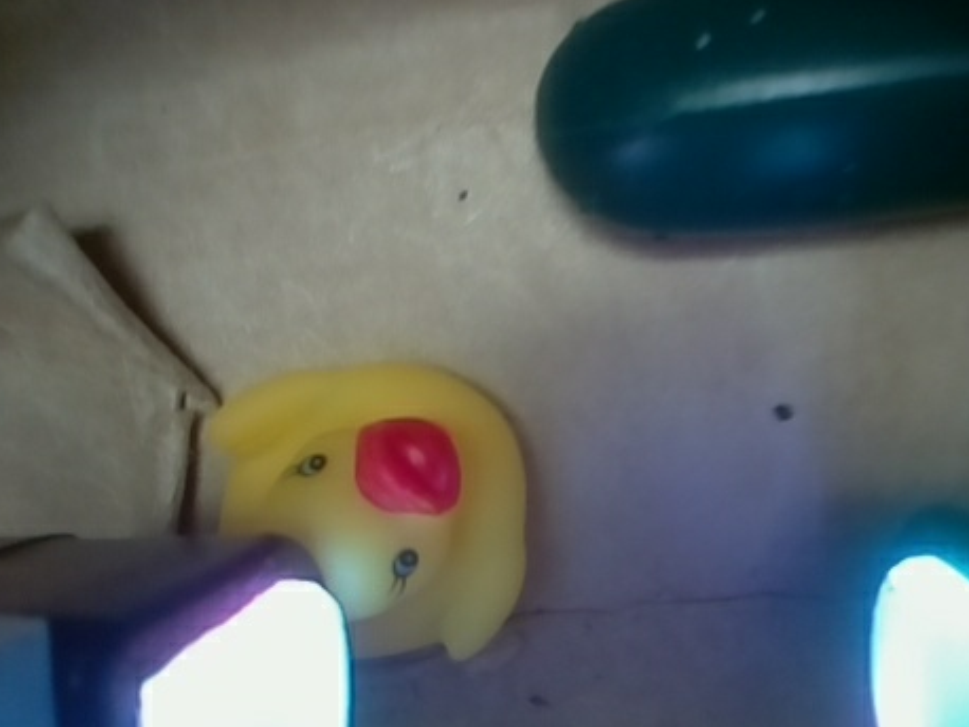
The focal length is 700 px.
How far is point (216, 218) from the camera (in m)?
0.081
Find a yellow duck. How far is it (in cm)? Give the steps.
Pixel: (386, 468)
Endpoints: (223, 511), (523, 511)
Size in the image = 523 - 223 = 300 px
Actual size ≈ 3.3 cm
Distance = focal length * actual size / size in the image = 700 * 3.3 / 300 = 7.7 cm
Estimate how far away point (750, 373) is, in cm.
8.2
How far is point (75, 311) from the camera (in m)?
0.081
